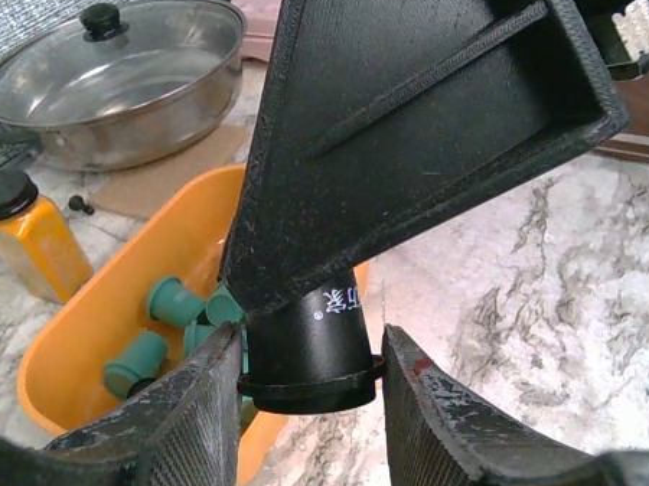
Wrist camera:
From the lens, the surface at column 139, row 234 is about 40.6cm away.
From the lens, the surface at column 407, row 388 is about 9.8cm away.
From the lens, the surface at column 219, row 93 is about 54.9cm away.
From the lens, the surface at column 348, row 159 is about 11.1cm away.
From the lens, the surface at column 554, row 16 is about 9.4cm away.
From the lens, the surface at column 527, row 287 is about 42.5cm away.
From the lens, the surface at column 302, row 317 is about 12.5cm away.
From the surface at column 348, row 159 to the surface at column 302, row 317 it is 3.7cm.
